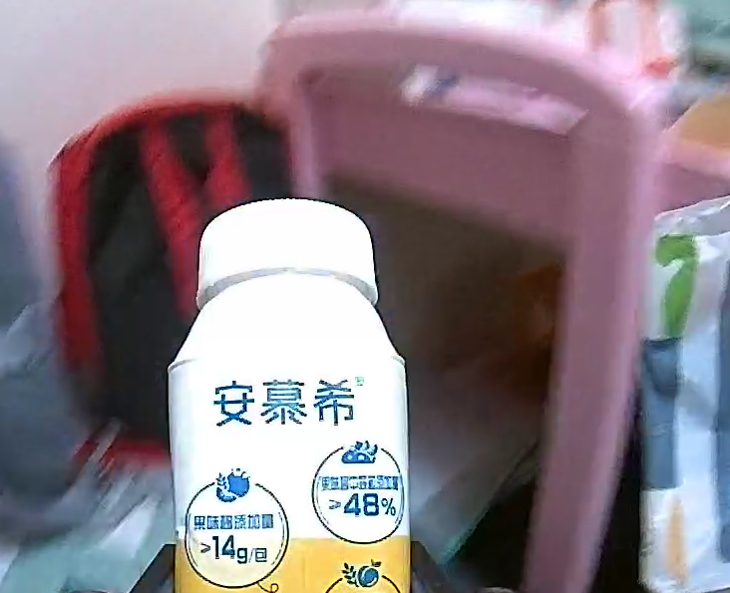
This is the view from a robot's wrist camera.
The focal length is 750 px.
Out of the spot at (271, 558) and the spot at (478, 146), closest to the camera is the spot at (271, 558).
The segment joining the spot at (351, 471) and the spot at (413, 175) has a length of six hundred eighteen millimetres.
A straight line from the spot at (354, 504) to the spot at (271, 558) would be fifteen millimetres long.
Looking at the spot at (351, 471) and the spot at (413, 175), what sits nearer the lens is the spot at (351, 471).
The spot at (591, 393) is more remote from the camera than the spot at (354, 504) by four hundred thirty-one millimetres.
